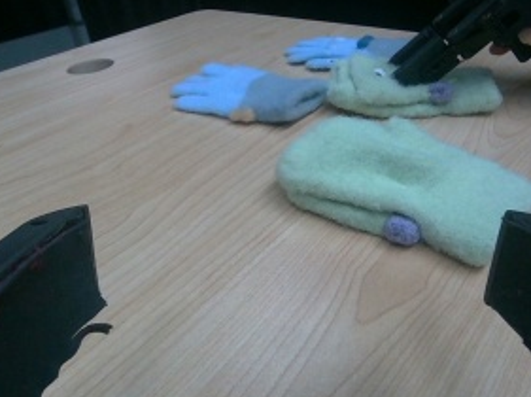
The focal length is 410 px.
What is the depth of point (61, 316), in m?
0.079
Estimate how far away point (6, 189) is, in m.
0.249
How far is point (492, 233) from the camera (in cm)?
16.3
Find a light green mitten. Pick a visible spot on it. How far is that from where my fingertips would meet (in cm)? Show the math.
Where the fingertips would meet: at (290, 233), depth ≈ 11.2 cm
Light green mitten: at (365, 91), depth ≈ 27.2 cm
Ahead = object depth − fingertip depth = 27.2 − 11.2 = 16.0 cm
Right of the fingertips ≈ 6.6 cm
Down from the fingertips ≈ -8.5 cm
Straight-line distance = √(ahead² + right² + down²) = √(16.0² + 6.6² + (-8.5)²) = 19.3 cm
